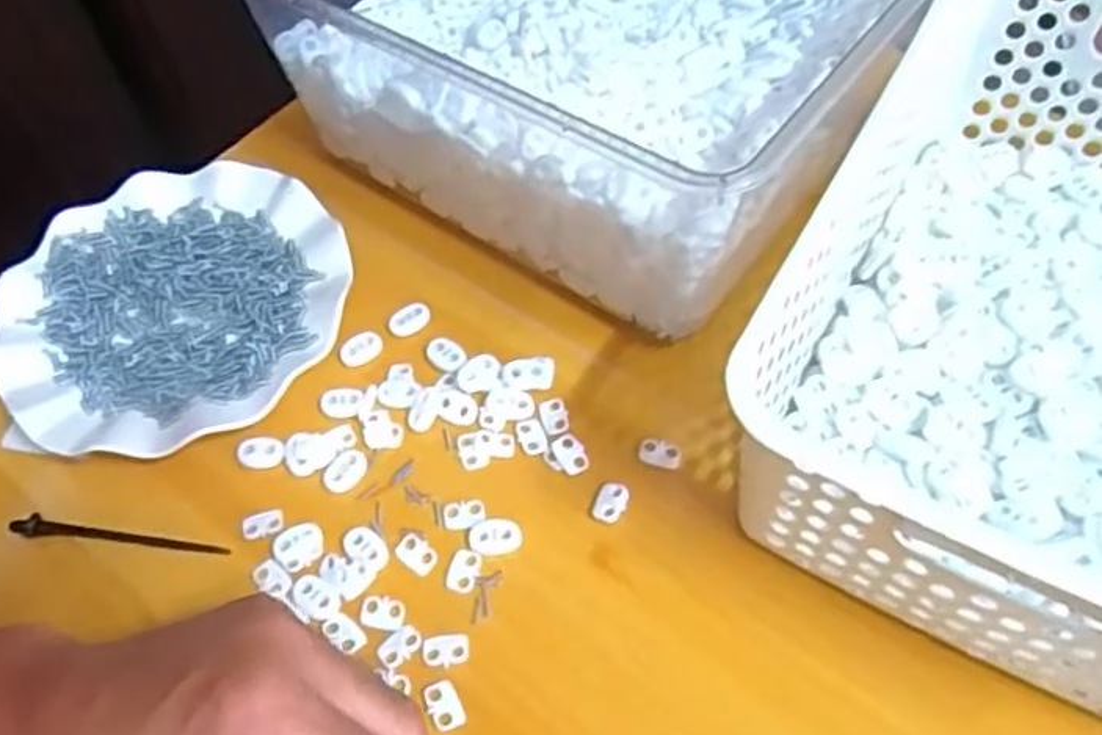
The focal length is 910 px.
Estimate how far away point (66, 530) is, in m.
0.41
